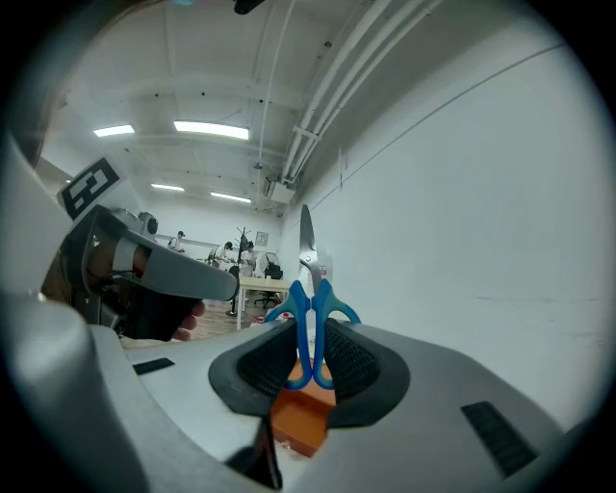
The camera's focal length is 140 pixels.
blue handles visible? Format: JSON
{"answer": true}
